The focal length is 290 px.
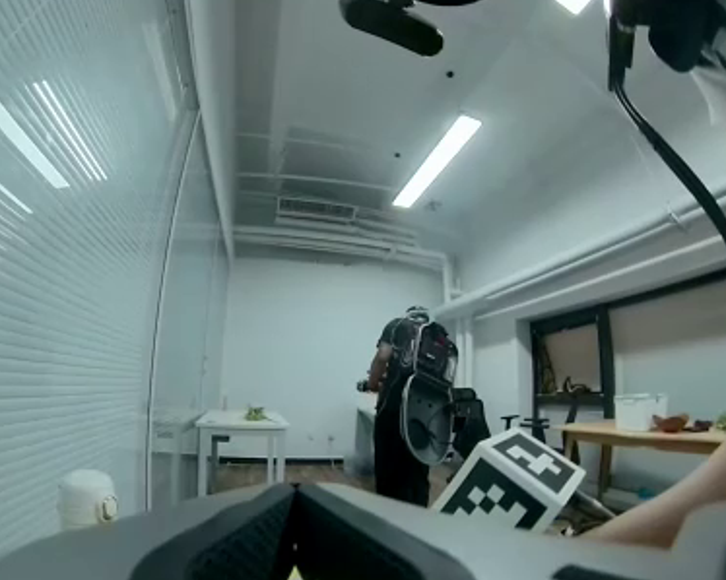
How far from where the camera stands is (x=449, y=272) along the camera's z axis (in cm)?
400.5

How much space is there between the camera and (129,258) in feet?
2.28

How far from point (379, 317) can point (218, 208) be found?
224.6cm

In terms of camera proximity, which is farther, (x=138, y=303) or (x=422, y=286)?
(x=422, y=286)

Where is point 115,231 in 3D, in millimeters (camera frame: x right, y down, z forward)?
(-637, -185, 608)

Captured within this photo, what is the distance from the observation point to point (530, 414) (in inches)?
120.90

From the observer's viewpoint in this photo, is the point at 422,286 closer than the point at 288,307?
No

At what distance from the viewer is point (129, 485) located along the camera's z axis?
1.847 ft

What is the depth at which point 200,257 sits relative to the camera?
5.332 ft

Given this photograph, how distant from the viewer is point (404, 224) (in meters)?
3.94

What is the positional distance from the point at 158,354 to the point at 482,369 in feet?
11.91

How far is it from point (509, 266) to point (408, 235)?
1.29m

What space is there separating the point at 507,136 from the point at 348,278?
7.512ft

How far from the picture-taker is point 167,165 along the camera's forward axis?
0.97 metres

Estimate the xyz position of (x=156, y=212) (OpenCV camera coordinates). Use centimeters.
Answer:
(-72.3, -31.3, 89.2)

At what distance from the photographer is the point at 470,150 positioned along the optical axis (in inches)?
115.85

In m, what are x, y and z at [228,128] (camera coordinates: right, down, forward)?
(-1.028, -1.372, 2.149)

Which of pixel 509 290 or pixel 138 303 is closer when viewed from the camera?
pixel 138 303

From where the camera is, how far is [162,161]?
91.5 centimetres

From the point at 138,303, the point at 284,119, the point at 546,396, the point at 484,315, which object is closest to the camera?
the point at 138,303

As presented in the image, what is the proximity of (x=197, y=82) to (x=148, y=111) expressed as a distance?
1.983ft

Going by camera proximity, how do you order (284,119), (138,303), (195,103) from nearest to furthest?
(138,303), (195,103), (284,119)

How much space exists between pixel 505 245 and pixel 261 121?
114.35 inches
